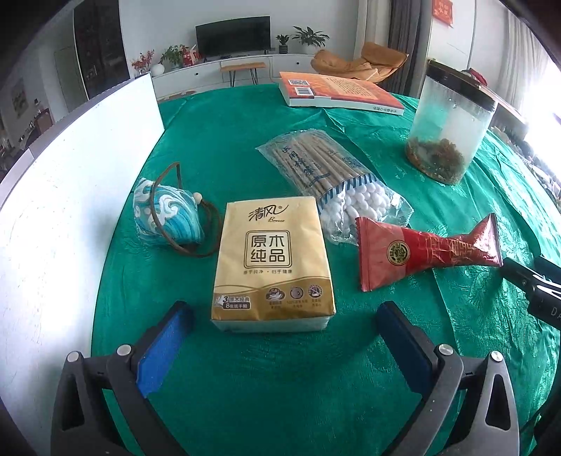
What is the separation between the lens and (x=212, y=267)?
12.7 centimetres

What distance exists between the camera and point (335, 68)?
136.0 cm

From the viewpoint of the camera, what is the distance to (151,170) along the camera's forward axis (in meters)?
0.194

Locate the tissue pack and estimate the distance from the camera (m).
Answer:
(274,266), 0.099 m

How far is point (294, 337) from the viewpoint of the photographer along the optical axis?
0.103 metres

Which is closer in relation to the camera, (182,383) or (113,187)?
(182,383)

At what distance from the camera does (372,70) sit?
46.74 inches

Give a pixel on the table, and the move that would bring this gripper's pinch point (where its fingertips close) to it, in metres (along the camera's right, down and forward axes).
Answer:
(245,147), offset (-0.040, -0.132, 0.079)

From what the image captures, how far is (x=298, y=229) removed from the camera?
11.2cm

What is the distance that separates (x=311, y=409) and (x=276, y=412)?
0.057 feet

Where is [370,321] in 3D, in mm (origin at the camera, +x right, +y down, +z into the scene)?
(48, 44, 107)

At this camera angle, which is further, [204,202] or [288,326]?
[204,202]

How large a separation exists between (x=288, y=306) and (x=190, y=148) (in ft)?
0.701

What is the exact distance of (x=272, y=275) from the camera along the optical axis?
3.78 inches

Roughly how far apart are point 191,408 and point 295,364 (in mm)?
60

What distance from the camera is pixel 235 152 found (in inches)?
8.05

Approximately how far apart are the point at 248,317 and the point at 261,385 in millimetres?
39

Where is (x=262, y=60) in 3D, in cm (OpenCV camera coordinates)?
(-23.9, -205.3, 182.1)

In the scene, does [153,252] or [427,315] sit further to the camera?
[153,252]
